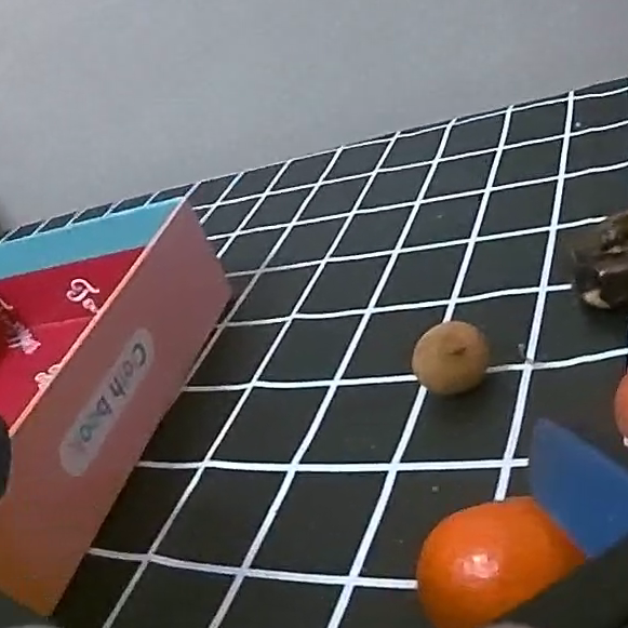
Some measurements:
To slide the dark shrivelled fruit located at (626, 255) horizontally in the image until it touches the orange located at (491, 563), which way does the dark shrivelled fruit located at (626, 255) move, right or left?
left
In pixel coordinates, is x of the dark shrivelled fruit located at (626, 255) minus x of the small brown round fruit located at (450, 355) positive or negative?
positive
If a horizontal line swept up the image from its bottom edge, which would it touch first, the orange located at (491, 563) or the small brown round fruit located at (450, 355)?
the orange
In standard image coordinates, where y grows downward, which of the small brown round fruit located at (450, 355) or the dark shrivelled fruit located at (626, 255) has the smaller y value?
the dark shrivelled fruit
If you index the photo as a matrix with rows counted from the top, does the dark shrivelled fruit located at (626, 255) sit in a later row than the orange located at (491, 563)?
no
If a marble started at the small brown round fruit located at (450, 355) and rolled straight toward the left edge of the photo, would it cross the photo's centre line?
yes
